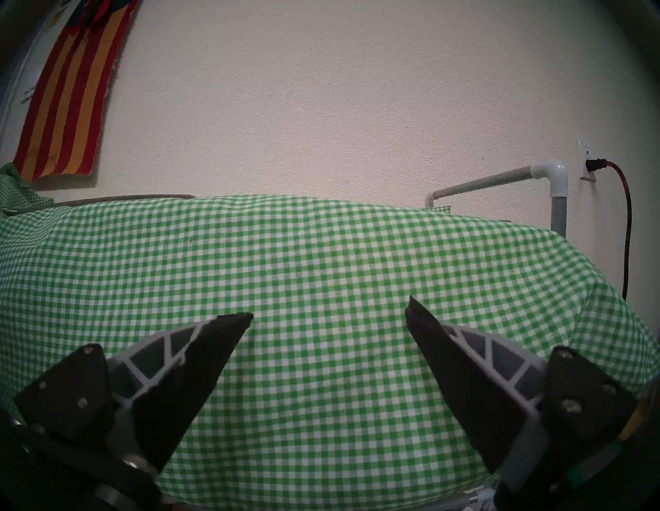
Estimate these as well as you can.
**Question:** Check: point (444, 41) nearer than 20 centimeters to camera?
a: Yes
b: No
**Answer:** b

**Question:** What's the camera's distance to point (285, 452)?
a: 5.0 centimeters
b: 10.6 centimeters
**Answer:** b

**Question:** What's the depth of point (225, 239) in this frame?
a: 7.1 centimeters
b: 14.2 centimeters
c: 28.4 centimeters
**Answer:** b

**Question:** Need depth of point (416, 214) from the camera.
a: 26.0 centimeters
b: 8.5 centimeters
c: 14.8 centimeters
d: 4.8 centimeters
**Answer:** c

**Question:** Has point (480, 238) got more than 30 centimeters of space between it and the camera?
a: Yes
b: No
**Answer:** b

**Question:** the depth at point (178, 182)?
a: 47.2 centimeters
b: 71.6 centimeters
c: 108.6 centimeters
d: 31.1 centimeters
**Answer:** a

